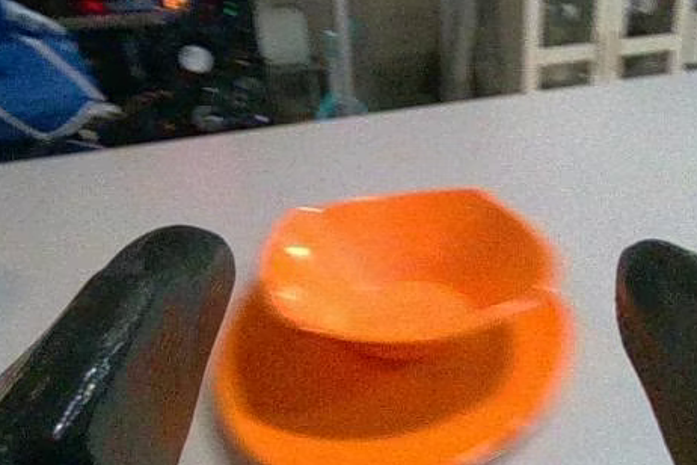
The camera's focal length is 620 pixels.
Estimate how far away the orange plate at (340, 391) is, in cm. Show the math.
Actual span ~ 17.6 cm
Opposite edges: (214, 390), (552, 393)
Span in pixels = sqrt((552 - 214)**2 + (393 - 390)**2) = 338 px
Distance = focal length * actual span / span in pixels = 620 * 17.6 / 338 = 32.3 cm
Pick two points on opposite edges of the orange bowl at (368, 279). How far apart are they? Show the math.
Actual span ~ 16.6 cm
Opposite edges: (262, 290), (554, 260)
Span in pixels = sqrt((554 - 262)**2 + (290 - 260)**2) = 294 px
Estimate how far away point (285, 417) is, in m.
0.317
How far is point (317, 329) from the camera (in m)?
0.291
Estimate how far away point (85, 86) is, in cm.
90.6
